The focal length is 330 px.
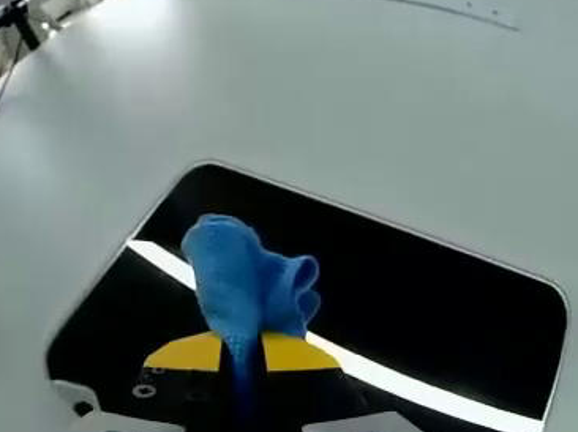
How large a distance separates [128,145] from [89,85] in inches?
5.89

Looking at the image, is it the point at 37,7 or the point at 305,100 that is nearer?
the point at 305,100

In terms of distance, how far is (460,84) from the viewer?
0.730 ft

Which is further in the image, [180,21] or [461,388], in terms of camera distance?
[180,21]

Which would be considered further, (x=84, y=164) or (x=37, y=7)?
(x=37, y=7)

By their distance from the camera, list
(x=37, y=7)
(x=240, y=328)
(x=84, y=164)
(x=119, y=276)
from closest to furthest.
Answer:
(x=240, y=328)
(x=119, y=276)
(x=84, y=164)
(x=37, y=7)

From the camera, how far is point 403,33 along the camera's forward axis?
0.890 ft

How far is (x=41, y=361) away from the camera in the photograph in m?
0.136

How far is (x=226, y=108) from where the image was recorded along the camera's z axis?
23.5 centimetres

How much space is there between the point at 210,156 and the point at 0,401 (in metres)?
0.213

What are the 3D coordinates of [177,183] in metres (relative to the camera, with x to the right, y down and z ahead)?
(-0.066, -0.019, 0.191)

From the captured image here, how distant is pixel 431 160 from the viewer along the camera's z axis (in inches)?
7.33

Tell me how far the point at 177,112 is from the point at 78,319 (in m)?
0.169

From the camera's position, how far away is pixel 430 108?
0.691 ft

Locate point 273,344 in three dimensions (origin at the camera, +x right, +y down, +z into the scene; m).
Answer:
(-0.003, 0.040, 0.099)

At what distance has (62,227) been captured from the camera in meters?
0.189

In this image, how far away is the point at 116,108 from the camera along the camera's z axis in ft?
0.851

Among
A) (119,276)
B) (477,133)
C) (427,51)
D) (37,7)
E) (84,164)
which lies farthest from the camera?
(37,7)

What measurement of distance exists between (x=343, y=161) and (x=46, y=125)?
294mm

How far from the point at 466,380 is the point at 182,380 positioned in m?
0.114

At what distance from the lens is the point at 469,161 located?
0.597ft

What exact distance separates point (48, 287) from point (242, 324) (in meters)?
0.144

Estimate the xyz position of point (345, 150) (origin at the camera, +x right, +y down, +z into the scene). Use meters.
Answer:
(0.035, -0.039, 0.198)
